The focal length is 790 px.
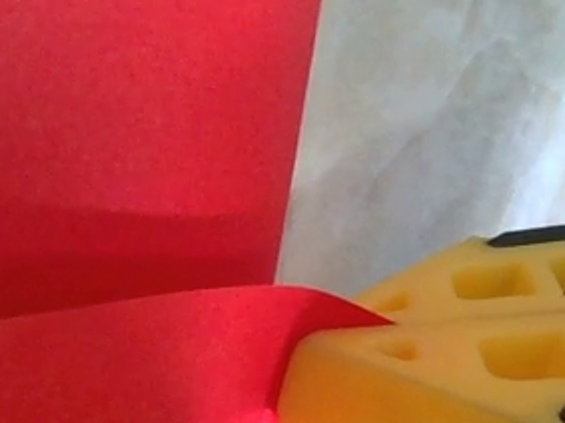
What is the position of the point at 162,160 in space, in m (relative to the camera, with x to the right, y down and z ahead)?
(-0.015, -0.006, 0.095)

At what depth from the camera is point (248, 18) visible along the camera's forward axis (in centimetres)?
10.1

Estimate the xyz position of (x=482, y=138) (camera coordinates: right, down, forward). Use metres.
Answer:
(0.042, -0.015, 0.172)

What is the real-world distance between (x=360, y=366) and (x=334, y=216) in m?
0.044

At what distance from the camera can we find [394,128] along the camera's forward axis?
0.140 meters

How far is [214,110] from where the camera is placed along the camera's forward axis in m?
0.100

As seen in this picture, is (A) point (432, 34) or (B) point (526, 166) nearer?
(A) point (432, 34)

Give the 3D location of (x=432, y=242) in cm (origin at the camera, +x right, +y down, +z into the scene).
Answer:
(3.0, 0.7, 16.5)

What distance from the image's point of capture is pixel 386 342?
9.7 centimetres

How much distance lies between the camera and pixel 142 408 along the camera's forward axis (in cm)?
9.4

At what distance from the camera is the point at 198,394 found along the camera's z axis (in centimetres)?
10.1

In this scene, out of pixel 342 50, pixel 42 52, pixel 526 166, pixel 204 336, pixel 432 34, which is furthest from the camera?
pixel 526 166

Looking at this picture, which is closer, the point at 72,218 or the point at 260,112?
the point at 72,218

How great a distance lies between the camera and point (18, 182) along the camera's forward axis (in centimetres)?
7.9

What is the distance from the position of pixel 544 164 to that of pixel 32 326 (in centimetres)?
15.8

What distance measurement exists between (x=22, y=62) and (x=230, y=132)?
0.034 meters

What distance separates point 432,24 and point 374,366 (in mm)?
73

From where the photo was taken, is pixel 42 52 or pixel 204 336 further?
pixel 204 336

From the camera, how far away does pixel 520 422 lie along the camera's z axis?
7.4 cm

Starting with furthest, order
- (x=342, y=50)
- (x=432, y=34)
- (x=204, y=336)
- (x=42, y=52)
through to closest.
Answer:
(x=432, y=34), (x=342, y=50), (x=204, y=336), (x=42, y=52)

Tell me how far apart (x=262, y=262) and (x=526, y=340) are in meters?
0.039

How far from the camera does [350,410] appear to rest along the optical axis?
0.305ft
